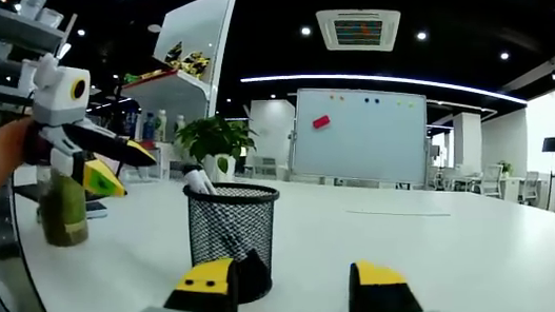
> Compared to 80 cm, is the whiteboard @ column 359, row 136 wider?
No
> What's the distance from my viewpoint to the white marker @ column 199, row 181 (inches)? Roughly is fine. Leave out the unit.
7
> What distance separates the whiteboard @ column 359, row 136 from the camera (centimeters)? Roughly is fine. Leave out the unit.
138
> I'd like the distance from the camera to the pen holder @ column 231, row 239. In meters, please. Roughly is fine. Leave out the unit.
0.16
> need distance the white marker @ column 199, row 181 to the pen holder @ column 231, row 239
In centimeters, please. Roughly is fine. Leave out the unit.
6
